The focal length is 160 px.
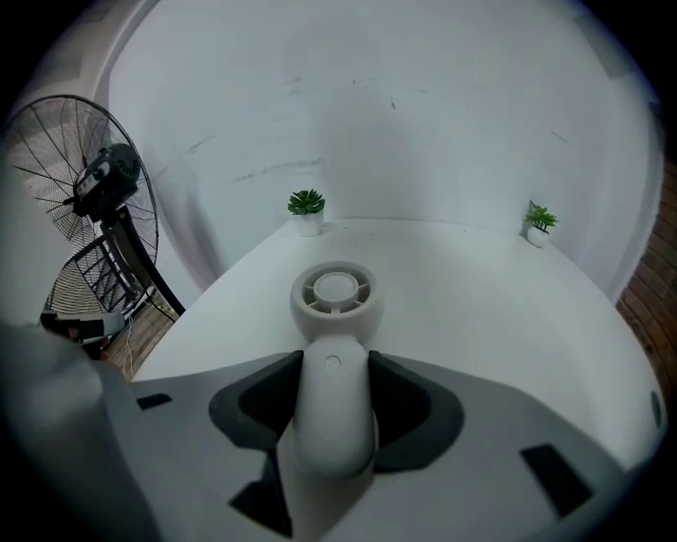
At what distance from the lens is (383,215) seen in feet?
1.162

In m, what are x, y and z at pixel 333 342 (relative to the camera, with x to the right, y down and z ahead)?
(-0.004, 0.045, 0.100)

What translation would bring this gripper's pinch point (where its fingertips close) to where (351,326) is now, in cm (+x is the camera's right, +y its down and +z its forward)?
(1.5, -1.7, 0.0)

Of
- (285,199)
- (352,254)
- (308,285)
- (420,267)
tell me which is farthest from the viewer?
(285,199)

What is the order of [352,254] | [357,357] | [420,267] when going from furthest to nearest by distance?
[352,254] → [420,267] → [357,357]

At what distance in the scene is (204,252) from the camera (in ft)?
1.787

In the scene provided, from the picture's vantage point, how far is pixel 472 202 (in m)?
0.287

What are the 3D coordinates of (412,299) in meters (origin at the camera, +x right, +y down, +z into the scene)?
(0.076, 0.026, 0.158)

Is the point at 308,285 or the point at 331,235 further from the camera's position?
the point at 331,235

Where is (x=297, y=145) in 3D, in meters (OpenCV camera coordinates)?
(-0.094, -0.287, 0.294)

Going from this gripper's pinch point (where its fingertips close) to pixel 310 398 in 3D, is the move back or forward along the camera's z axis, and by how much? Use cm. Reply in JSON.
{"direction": "back", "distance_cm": 3.2}

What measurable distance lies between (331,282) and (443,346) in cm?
10.6

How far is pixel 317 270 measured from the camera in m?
0.128

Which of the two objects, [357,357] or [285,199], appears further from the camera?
[285,199]

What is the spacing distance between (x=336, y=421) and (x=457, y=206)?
0.428 m

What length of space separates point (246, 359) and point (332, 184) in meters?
0.359

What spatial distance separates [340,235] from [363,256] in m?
0.088

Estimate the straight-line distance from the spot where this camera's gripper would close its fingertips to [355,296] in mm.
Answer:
42

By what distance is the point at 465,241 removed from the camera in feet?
0.835

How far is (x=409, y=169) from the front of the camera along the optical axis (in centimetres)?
28.6

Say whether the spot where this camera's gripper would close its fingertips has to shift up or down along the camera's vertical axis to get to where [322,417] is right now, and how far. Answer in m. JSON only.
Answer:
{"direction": "down", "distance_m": 0.021}

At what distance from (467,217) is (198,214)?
825 millimetres

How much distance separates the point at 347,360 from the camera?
0.091 meters

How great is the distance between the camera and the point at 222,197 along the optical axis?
395 millimetres

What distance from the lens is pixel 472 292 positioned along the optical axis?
0.507 feet

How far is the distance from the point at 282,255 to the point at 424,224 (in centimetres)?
30.0

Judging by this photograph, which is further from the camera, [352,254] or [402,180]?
[402,180]
